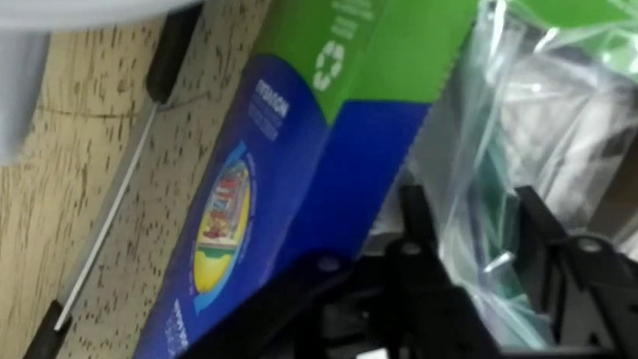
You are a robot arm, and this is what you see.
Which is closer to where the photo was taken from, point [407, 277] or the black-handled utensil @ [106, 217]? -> Point [407, 277] is closer to the camera.
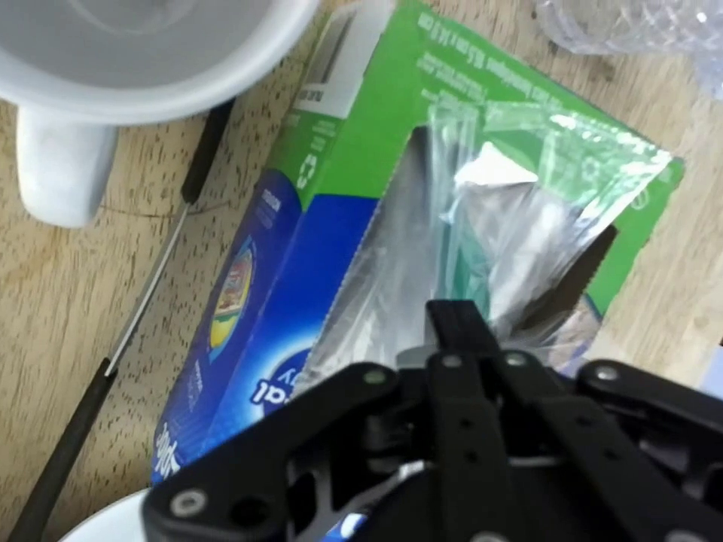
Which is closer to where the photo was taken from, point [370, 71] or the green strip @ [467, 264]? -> Point [370, 71] is closer to the camera.
